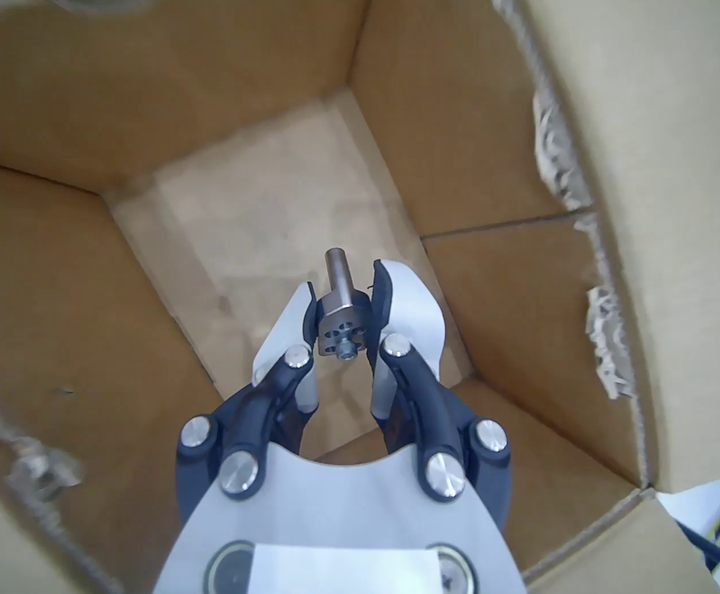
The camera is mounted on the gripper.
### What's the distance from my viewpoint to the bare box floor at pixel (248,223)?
21.4 centimetres

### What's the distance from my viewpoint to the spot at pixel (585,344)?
14.5 centimetres

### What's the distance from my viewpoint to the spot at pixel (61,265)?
11.9 centimetres

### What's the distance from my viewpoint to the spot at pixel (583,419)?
17.1 centimetres

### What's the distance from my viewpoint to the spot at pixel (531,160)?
11.9 centimetres

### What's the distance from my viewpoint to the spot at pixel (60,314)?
10.9 centimetres

